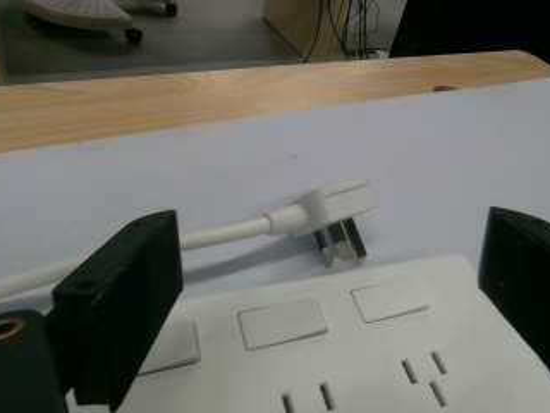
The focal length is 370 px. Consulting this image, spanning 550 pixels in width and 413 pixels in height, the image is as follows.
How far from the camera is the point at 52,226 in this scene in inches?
6.68

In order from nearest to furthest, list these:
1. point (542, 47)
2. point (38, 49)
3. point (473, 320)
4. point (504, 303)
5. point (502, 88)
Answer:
point (504, 303) → point (473, 320) → point (502, 88) → point (542, 47) → point (38, 49)

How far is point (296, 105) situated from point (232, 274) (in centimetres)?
18.9

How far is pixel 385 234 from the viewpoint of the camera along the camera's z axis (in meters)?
0.201

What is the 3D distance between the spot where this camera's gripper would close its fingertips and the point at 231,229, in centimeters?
5.1

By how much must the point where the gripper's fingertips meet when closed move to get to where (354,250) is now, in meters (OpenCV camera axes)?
(0.024, 0.013, 0.065)

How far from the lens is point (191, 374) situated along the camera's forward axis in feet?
0.371

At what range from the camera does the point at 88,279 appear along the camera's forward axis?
6.6 centimetres

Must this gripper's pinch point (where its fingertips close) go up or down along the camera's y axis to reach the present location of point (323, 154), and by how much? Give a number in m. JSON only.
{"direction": "up", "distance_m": 0.041}

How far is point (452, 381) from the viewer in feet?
0.411

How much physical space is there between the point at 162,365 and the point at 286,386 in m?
0.038

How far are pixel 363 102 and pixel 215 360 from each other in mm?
238

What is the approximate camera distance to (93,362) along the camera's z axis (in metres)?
0.064

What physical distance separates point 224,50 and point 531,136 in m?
1.568

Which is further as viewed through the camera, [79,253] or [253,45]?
[253,45]

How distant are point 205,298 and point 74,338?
0.069m

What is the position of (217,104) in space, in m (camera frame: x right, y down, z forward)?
(-0.045, -0.080, 0.294)

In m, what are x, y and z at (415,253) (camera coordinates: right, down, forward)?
(0.075, 0.025, 0.196)

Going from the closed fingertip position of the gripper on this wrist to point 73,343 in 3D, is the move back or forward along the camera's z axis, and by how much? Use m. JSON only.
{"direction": "back", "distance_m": 0.049}

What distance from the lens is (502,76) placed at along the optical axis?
1.461 feet

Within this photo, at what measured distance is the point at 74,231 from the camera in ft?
0.557

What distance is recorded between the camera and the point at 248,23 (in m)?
1.917

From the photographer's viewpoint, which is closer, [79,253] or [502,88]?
[79,253]

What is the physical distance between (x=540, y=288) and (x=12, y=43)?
180.2cm

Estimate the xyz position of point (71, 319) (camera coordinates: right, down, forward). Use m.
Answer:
(-0.033, 0.018, 0.062)

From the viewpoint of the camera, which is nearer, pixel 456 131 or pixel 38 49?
pixel 456 131

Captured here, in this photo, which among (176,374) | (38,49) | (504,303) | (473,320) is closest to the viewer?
(504,303)
